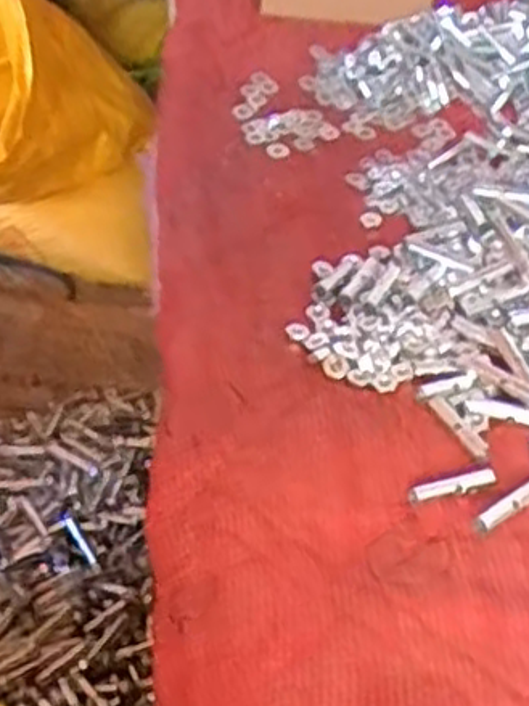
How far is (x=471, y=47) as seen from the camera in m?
0.833

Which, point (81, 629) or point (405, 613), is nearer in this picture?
point (405, 613)

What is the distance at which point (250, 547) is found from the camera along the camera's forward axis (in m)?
0.464

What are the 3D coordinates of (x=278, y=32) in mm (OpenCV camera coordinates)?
(12, -268, 849)

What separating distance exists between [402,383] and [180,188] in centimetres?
23.1

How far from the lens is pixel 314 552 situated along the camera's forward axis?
455 millimetres

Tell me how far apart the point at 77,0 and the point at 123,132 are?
1.036 ft

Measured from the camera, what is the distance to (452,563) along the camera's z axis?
1.481ft

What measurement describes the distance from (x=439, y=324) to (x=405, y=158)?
19.0 cm

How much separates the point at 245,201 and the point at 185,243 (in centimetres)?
5.3

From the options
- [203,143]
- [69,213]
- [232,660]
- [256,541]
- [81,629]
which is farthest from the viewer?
[69,213]

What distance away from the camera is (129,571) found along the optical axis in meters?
0.842

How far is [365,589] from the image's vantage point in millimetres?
436

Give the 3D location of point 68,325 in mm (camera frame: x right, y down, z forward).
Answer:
(-215, -30, 1114)

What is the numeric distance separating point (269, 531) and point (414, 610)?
3.07 inches

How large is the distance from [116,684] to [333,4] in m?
0.605

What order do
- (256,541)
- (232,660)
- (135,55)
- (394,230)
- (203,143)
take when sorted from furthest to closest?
(135,55)
(203,143)
(394,230)
(256,541)
(232,660)

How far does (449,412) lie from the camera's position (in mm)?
519

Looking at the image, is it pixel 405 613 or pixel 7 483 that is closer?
pixel 405 613

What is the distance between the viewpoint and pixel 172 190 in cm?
69.1

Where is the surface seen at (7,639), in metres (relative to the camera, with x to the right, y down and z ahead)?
(-0.207, 0.231, 0.818)

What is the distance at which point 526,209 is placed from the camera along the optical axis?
62.7cm

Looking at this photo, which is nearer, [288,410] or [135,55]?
[288,410]
